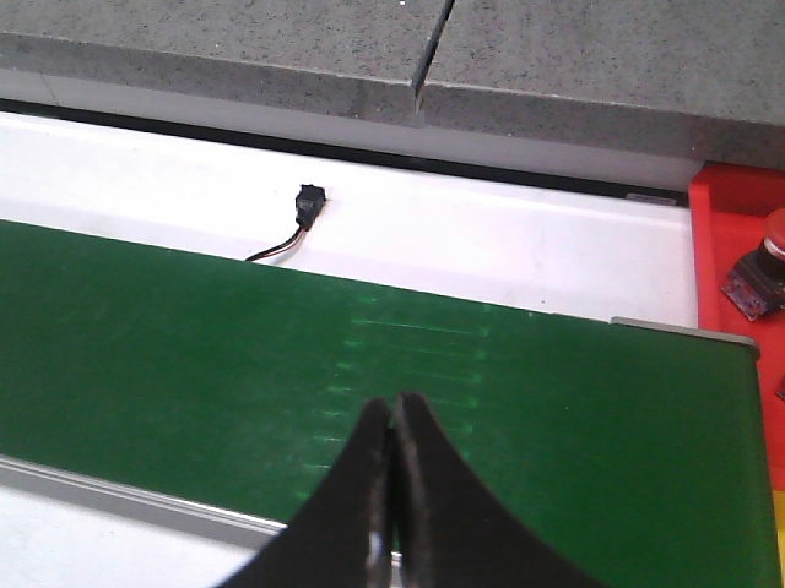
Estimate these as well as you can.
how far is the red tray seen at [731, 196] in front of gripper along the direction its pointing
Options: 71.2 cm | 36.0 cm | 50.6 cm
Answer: 36.0 cm
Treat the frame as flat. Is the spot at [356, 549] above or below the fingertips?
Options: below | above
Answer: below
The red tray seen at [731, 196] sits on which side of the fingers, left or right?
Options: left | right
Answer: right
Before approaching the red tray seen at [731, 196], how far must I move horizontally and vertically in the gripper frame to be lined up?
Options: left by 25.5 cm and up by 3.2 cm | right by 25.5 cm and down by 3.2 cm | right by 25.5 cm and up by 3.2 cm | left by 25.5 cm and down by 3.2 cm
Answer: right by 25.5 cm and down by 3.2 cm
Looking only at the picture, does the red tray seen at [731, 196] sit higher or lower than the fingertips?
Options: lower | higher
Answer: higher
